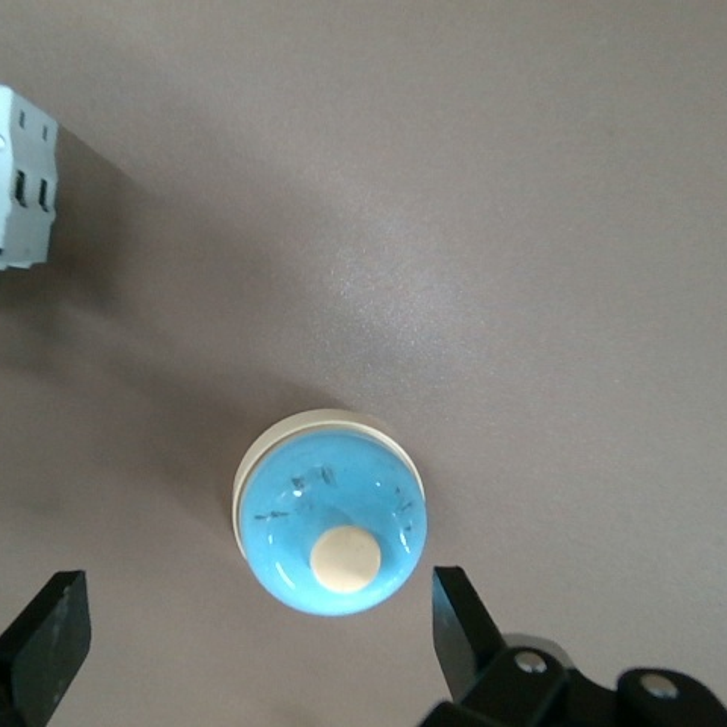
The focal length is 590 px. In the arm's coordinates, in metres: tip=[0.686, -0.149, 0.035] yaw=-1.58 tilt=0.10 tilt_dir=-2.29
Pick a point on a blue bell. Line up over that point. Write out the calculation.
Blue bell: at (333, 514)
Going straight down, the gripper lands at: (259, 559)
Error right in the image: about 0.022 m
Error up in the image: about 0.017 m
Image right, in the arm's axes = (cos(yaw), sin(yaw)) = (cos(-1.58), sin(-1.58)) = (-0.009, -1.000)
Image up, in the arm's axes = (-sin(yaw), cos(yaw)) = (1.000, -0.009)
Move = error right * image right + error up * image up = 0.022 * (-0.009, -1.000) + 0.017 * (1.000, -0.009) = (0.017, -0.022) m
Target = tip + move = (0.686, -0.149) + (0.017, -0.022) = (0.703, -0.171) m
Distance to move = sqrt(0.017^2 + (-0.022)^2) = 0.028 m
Lined up before moving (within 0.02 m)? 0.028 >= 0.02, so no
